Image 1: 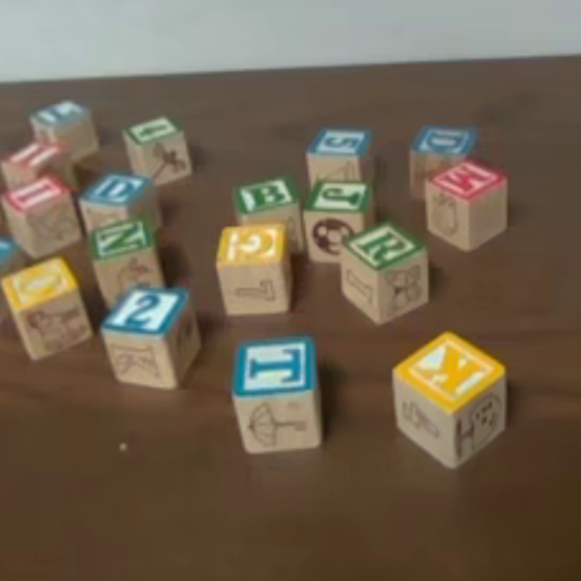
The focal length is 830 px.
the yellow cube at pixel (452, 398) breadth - 0.05m
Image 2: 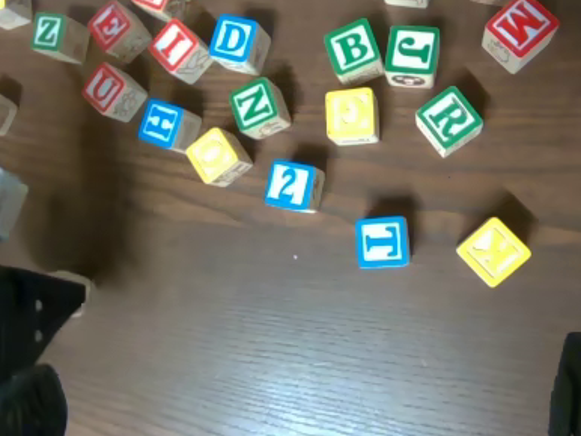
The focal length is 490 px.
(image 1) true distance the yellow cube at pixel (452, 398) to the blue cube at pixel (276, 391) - 0.06m
